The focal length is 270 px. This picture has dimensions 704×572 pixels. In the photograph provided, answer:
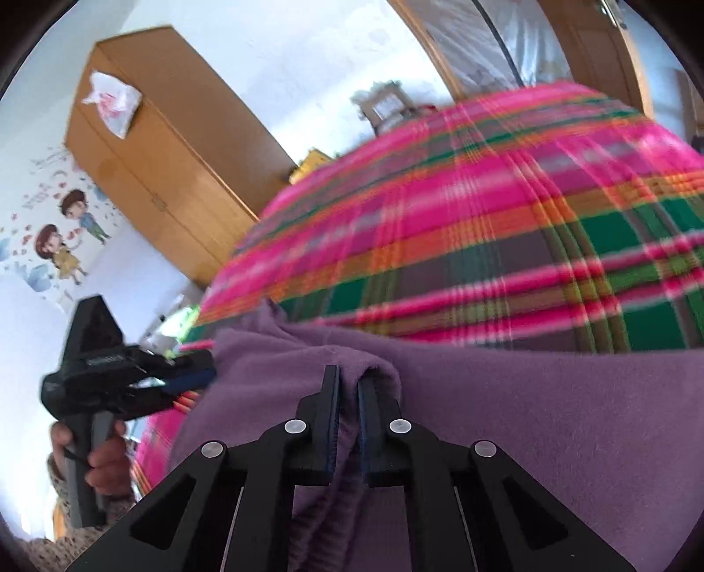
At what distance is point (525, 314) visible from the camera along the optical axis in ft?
0.404

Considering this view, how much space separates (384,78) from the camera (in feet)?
3.161

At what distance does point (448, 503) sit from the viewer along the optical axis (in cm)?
4.6

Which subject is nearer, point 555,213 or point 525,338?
point 525,338

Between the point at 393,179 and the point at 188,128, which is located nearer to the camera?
the point at 393,179

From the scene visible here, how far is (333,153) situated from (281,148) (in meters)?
0.313

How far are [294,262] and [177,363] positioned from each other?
0.597ft

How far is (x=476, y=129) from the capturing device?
0.297 metres

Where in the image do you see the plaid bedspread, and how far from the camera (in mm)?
[484, 229], 178 mm

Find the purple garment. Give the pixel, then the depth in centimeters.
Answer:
(506, 418), 8.8 centimeters

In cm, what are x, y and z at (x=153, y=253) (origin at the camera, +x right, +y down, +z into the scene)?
(-126.5, -31.2, 137.7)

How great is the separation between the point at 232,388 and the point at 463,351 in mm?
157

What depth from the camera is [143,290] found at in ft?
4.269

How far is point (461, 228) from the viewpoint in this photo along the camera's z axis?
193 millimetres

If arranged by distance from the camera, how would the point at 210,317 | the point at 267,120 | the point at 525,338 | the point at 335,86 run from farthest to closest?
1. the point at 267,120
2. the point at 335,86
3. the point at 210,317
4. the point at 525,338

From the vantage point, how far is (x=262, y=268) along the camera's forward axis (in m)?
0.381

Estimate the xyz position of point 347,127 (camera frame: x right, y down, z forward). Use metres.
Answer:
(-0.021, -0.911, 1.214)

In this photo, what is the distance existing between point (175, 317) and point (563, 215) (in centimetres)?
90.1

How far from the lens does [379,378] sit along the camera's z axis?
0.118 metres
